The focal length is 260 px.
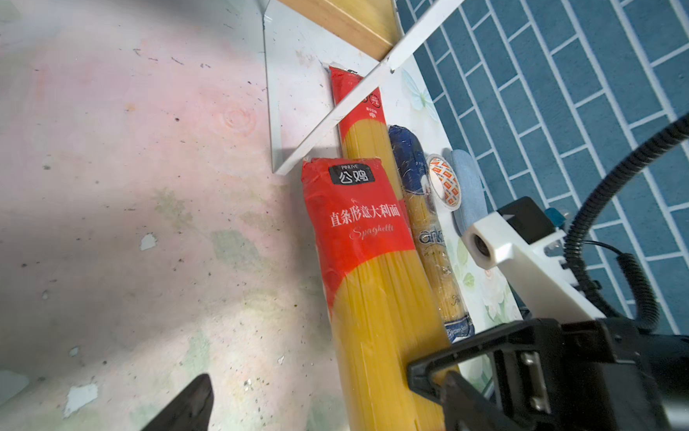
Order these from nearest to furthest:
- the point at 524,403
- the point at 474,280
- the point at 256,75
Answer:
the point at 524,403, the point at 256,75, the point at 474,280

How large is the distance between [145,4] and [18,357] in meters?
0.279

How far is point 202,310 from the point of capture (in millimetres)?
194

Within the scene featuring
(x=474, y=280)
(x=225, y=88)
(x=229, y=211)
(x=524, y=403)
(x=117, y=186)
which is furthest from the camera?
(x=474, y=280)

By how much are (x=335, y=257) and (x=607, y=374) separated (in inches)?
6.24

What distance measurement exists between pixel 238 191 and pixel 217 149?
0.042 meters

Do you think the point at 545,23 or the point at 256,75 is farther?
the point at 545,23

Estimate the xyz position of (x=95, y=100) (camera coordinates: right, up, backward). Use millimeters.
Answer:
(-191, 82, -191)

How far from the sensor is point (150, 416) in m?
0.157

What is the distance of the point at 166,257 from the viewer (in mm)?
190

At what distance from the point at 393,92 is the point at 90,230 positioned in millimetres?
451

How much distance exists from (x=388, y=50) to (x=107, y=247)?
21.8 cm

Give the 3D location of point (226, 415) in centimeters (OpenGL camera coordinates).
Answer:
(-8.7, -13.8, -18.3)

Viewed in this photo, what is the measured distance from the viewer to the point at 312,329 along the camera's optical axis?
0.805ft

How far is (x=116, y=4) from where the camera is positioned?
22.3 cm

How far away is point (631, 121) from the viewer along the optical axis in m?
0.428

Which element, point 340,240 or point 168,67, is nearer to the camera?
point 340,240

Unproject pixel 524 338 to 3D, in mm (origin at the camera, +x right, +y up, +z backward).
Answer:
(104, -67, -158)

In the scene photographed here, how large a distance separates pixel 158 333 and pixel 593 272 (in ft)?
2.154

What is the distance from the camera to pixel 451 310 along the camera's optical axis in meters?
0.336

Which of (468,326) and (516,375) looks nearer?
(516,375)

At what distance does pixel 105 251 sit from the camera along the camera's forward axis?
169 mm

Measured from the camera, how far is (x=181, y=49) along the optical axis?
0.247 metres
